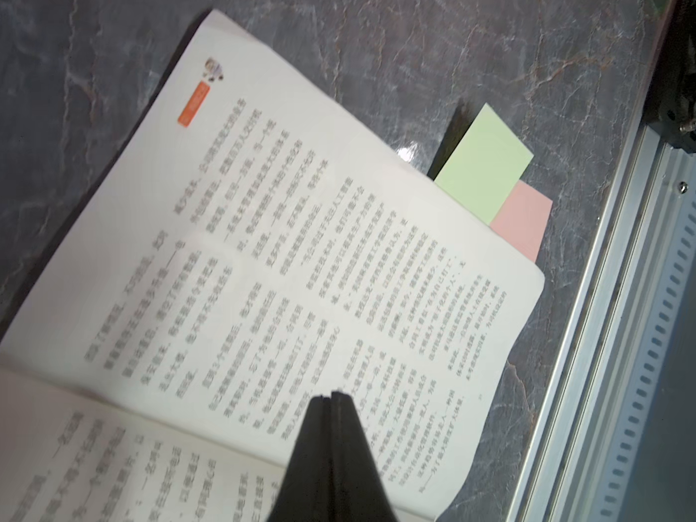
If the book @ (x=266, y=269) should be pushed away from the printed page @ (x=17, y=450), do the fingers go on its right or left side in the camera image? left
After turning the image 90 degrees counterclockwise, is the printed page above or below the book? below
In a horizontally flipped print of this photo, which half, right or left, should you tell a friend to check for the orange sticky note @ (x=519, y=224)? left
If the camera pans right, will the green sticky note @ (x=485, y=166) drift toward the middle of the frame? yes
A helper must lay a rope straight from the camera to one object. Which requires the longest rope, the printed page or the green sticky note @ (x=485, y=166)? the green sticky note
